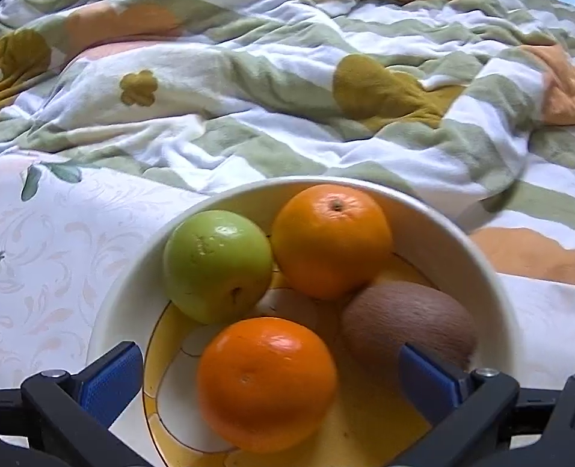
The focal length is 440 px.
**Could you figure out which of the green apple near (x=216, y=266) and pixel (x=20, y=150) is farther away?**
My answer is pixel (x=20, y=150).

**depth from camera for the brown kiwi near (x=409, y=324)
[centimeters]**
Its depth is about 17.5 cm.

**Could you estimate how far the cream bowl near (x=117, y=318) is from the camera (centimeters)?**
Depth: 20.1 cm.

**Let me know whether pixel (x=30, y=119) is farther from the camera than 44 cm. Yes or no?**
Yes.

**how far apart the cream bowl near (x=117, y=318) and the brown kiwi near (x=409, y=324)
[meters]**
About 0.133 m, straight-line.

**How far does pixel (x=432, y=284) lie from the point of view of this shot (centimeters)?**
I'd estimate 21.9 cm.

